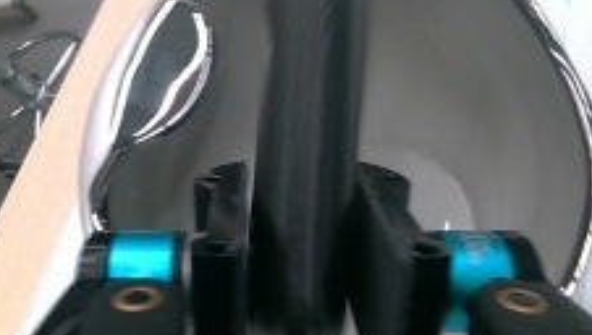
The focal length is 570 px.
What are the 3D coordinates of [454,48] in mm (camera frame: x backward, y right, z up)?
(-171, 45, 34)

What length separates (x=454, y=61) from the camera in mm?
173

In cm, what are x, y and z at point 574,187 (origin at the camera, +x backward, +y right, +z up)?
(-14.3, 6.7, -0.5)

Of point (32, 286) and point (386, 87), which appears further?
point (32, 286)

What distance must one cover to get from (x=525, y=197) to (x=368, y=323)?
93 millimetres

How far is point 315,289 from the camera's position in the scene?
0.10 m

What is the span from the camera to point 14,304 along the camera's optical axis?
0.27 meters

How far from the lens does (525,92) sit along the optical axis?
160 millimetres

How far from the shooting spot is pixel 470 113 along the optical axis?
0.592 ft

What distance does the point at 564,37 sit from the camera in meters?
0.24

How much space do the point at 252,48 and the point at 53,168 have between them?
191mm

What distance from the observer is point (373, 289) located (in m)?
0.09

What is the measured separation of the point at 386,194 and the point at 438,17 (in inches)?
3.39

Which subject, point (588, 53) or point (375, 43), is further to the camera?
point (588, 53)

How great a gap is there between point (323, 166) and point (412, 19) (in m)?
0.09

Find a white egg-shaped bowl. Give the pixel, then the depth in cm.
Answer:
(488, 140), 17.9 cm

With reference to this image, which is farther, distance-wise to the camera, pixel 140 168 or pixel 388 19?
pixel 388 19

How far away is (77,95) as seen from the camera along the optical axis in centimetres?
34.0
